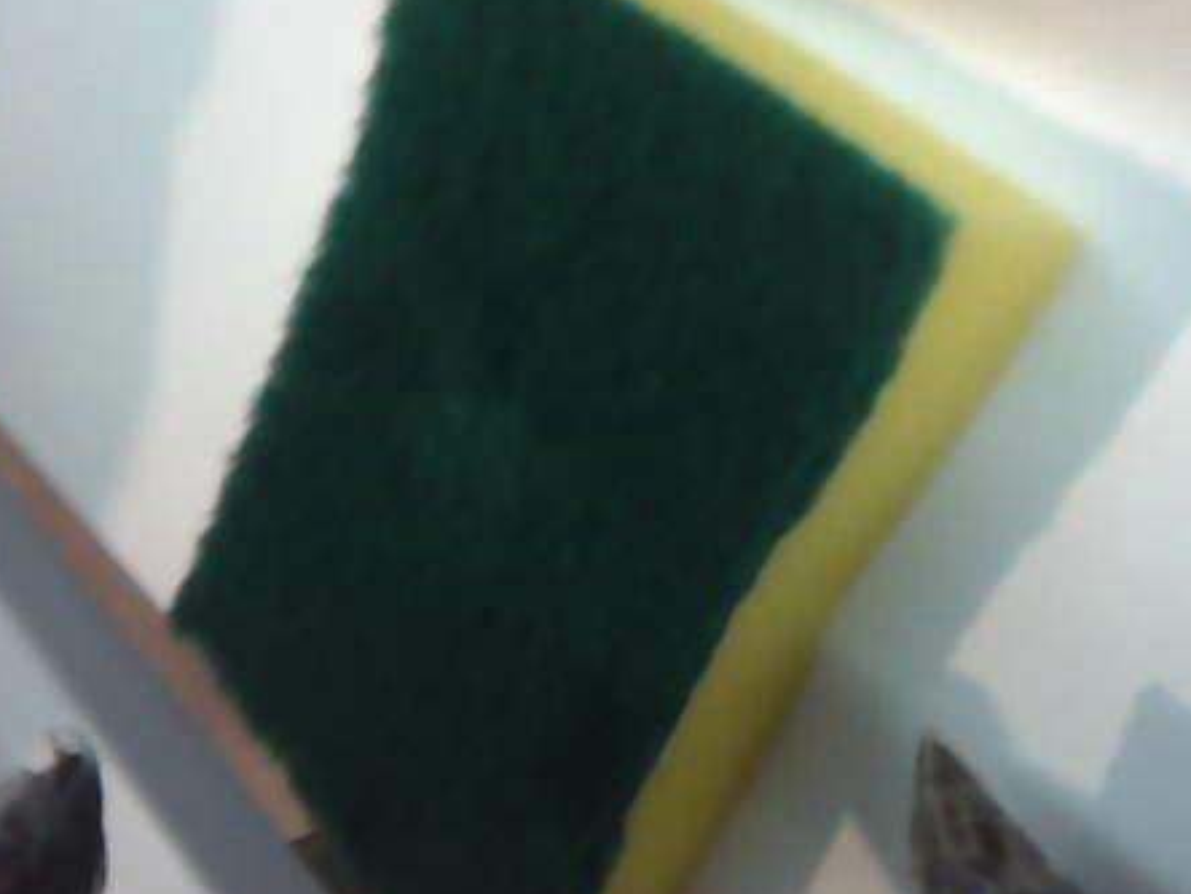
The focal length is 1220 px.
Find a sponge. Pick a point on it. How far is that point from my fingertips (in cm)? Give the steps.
Where the fingertips would meet: pixel (512, 756), depth ≈ 9.6 cm
Sponge: pixel (513, 715), depth ≈ 12.8 cm
Forward = object depth - fingertip depth = 12.8 - 9.6 = 3.2 cm
Right of the fingertips ≈ -0.3 cm
Down from the fingertips ≈ 0.8 cm
Total distance = √(forward² + right² + down²) = √(3.2² + (-0.3)² + 0.8²) = 3.3 cm
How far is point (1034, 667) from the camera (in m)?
0.116
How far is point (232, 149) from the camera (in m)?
0.199
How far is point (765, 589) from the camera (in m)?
0.111
